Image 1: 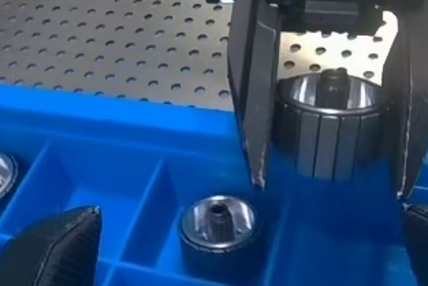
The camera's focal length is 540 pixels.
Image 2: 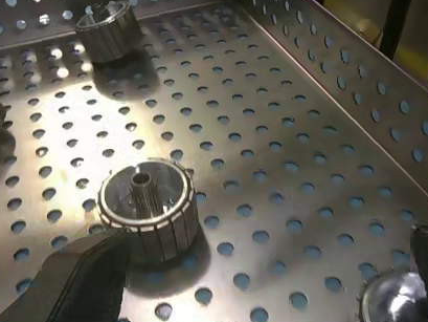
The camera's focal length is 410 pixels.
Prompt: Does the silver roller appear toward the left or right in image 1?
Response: right

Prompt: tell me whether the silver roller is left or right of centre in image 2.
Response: left

